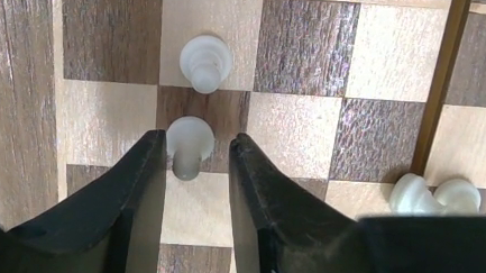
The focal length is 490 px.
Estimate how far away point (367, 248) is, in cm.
3.5
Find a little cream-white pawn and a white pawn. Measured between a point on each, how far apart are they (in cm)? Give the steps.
Little cream-white pawn: at (456, 199), depth ≈ 16.6 cm
White pawn: at (191, 139), depth ≈ 15.4 cm
Offset in the image plane ≈ 9.4 cm
Depth offset = 16.6 − 15.4 = 1.2 cm
Straight-line distance = √(offset in the image plane² + depth offset²) = √(9.4² + 1.2²) = 9.5 cm
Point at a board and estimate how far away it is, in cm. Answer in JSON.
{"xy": [340, 10], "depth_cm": 14.7}
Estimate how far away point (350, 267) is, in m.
0.039
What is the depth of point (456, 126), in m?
0.162
